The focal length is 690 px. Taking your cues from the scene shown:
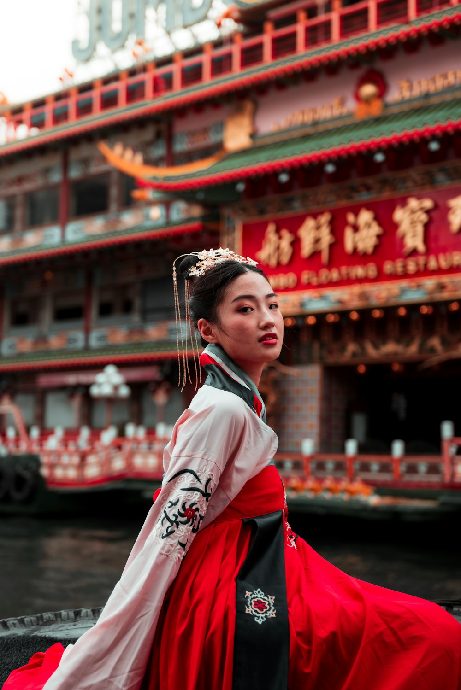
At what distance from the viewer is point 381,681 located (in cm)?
159

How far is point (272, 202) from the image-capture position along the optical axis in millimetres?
14664

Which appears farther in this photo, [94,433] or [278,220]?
[94,433]

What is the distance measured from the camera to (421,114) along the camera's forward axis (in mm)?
12828

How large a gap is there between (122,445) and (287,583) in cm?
1283

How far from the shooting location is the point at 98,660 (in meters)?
1.63

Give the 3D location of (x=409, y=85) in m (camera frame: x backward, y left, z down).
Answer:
(-13.98, -3.63, -5.27)

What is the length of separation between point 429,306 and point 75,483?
758 centimetres

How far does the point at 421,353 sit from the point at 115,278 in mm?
9733

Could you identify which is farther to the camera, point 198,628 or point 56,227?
point 56,227

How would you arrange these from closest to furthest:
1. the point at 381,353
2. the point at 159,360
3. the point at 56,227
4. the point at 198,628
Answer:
the point at 198,628
the point at 381,353
the point at 159,360
the point at 56,227

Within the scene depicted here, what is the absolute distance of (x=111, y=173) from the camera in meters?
20.0

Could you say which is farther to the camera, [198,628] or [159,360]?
[159,360]

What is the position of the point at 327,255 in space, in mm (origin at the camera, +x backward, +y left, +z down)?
(-13617, -1913, -1767)

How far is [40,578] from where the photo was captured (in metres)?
7.79

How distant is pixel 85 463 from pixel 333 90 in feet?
31.5

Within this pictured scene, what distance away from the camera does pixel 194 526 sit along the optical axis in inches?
68.1

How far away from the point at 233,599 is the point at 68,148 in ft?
68.7

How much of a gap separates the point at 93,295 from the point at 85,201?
117 inches

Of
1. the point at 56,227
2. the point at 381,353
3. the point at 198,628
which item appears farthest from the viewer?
the point at 56,227

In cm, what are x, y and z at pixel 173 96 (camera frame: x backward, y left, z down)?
(-1741, 145, -631)

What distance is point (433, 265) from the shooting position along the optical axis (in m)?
12.4

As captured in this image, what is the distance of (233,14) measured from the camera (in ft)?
56.3
